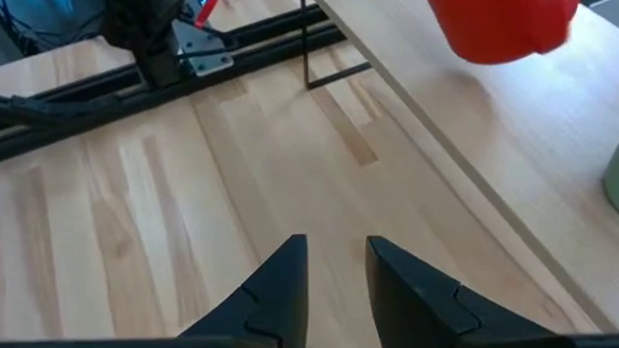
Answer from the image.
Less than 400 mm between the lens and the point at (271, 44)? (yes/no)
No

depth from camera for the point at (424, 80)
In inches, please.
Around 12.1 in

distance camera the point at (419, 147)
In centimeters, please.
Around 45.5 cm

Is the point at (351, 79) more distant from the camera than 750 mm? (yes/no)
No

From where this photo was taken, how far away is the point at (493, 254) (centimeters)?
Around 37.8 cm

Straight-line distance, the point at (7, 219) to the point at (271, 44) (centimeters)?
Around 37.2 cm

